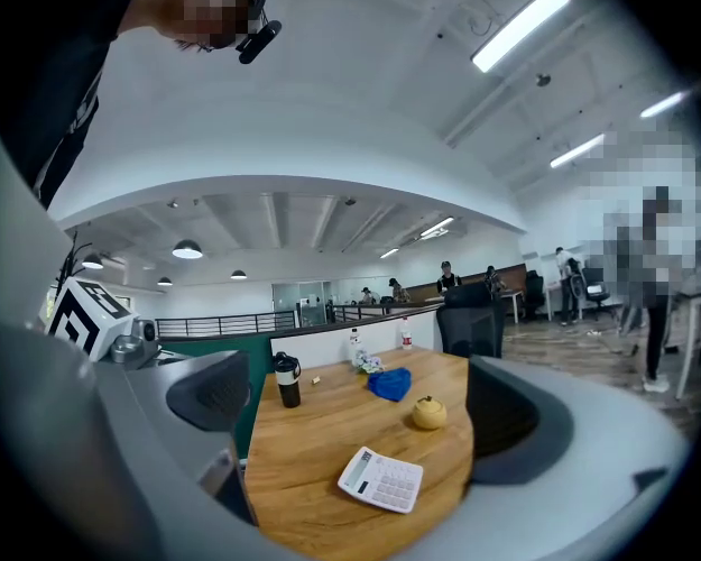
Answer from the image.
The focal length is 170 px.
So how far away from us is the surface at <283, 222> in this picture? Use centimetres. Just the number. 452.2
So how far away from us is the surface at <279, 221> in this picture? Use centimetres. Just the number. 443.5
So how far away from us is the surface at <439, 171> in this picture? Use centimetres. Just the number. 176.2
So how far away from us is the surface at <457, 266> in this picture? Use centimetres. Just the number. 455.0
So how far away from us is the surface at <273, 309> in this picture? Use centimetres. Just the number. 567.2
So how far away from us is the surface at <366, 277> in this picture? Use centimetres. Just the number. 677.0
